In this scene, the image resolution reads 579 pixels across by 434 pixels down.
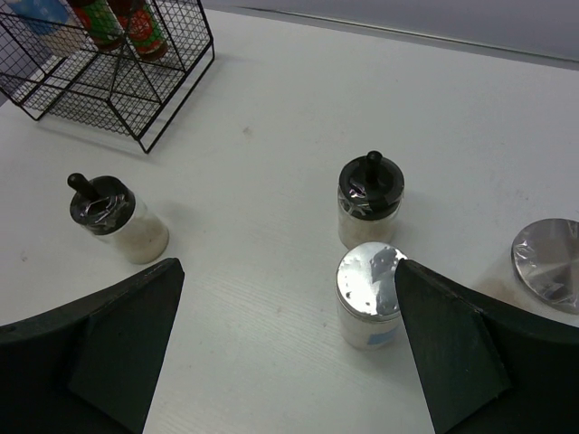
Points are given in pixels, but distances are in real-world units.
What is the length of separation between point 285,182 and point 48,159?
393mm

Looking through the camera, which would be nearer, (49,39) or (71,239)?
(71,239)

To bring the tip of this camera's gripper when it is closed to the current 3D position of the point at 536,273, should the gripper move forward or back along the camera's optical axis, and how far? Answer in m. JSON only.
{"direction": "forward", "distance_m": 0.085}

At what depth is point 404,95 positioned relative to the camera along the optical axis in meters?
0.525

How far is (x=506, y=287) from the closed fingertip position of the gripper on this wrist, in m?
0.199

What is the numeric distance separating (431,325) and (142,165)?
0.509m

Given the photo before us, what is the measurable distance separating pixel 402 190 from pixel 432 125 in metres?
0.215

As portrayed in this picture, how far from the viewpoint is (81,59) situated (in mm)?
684

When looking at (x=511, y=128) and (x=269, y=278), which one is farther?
(x=511, y=128)

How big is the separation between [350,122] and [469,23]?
0.859 feet

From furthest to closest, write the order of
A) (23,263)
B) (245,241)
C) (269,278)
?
(23,263) > (245,241) > (269,278)

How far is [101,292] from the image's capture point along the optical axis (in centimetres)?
10.4

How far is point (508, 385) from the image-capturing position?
0.228 feet

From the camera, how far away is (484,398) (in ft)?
0.258

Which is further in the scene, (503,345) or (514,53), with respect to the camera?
(514,53)

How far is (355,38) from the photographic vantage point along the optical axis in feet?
1.968

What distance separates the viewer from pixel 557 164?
43.7 cm

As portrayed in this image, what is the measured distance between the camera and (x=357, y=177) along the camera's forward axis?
0.338m

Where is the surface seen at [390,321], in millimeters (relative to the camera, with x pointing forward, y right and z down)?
(253, 74, 75)

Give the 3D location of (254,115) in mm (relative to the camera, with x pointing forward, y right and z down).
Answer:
(548, -49, -154)

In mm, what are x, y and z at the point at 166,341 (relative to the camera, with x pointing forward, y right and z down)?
(132, -45, 47)

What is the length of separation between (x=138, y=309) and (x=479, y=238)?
400mm

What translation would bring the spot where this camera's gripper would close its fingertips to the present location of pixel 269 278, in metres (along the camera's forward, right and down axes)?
(0.270, -0.020, 0.053)

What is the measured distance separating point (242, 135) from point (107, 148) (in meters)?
0.219

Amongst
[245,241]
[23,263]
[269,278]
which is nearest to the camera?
[269,278]

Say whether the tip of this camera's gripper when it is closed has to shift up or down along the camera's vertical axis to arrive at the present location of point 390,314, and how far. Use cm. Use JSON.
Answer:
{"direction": "down", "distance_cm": 4.7}

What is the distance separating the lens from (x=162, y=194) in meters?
0.500
